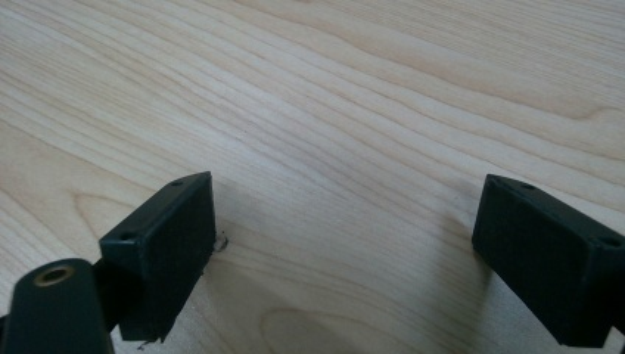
sensor-to-point at [18, 227] distance (inches)	4.1
the point at [550, 294] depth from viewpoint (inches)	2.6
proximity winner the point at [339, 176] vs the point at [24, 295]	point at [24, 295]
the point at [476, 168] distance to camera (inches)	4.5
camera range to the point at [21, 233] (inches)	4.1
